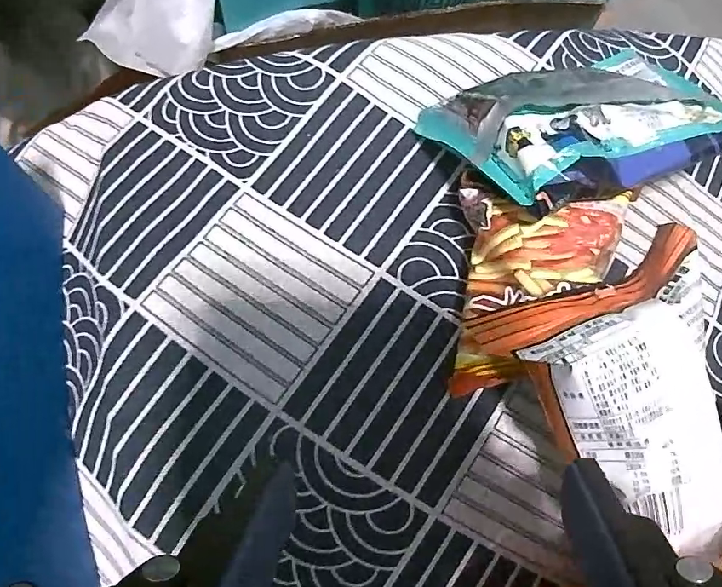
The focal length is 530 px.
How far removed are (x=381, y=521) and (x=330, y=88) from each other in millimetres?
195

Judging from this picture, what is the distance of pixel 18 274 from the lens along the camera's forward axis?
0.599 ft

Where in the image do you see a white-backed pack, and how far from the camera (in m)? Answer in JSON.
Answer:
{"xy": [642, 404], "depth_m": 0.121}

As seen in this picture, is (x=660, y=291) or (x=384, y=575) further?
(x=384, y=575)

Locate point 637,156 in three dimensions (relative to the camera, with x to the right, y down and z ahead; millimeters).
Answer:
(107, -56, 180)

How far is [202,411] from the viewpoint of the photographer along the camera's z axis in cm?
19.1

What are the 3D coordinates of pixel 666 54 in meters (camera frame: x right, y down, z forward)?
(0.175, -0.146, 0.248)

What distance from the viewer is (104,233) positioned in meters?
0.214

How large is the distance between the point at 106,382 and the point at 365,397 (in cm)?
10.5

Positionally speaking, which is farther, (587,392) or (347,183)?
(347,183)

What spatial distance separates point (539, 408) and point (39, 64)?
675 mm

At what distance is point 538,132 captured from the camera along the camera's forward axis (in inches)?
7.06

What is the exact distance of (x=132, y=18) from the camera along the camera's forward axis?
330mm

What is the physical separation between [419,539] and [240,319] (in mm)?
111

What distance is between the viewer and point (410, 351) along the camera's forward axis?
20.9cm

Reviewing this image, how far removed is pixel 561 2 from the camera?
14.51 inches

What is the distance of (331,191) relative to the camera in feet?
0.762

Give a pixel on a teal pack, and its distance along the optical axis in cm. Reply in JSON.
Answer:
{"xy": [591, 123], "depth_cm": 18.3}

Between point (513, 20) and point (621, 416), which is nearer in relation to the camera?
point (621, 416)
